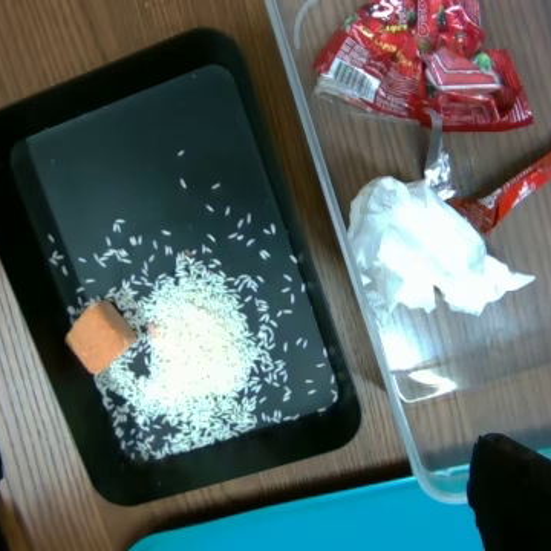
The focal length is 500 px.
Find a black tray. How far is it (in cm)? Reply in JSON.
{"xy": [75, 166], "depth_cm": 33.9}
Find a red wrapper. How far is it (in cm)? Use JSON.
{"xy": [403, 32], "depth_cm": 29.3}
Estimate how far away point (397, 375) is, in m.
0.34
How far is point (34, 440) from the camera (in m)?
0.38
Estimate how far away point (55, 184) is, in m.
0.34
